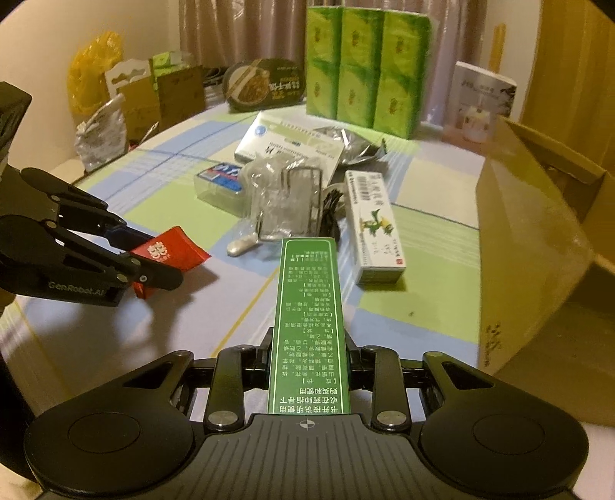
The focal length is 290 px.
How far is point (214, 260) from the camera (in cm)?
25.1
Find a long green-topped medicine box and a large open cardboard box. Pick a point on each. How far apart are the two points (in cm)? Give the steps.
Long green-topped medicine box: at (307, 307), depth ≈ 11.5 cm
Large open cardboard box: at (538, 230), depth ≈ 13.4 cm
Offset across the image ≈ 14.7 cm
Depth offset = 13.4 - 11.5 = 1.9 cm
Distance = sqrt(offset across the image^2 + depth offset^2) = sqrt(14.7^2 + 1.9^2) = 14.8 cm
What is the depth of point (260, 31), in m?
1.221
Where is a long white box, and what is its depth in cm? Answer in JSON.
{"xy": [377, 227], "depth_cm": 24.1}
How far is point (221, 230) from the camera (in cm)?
28.2
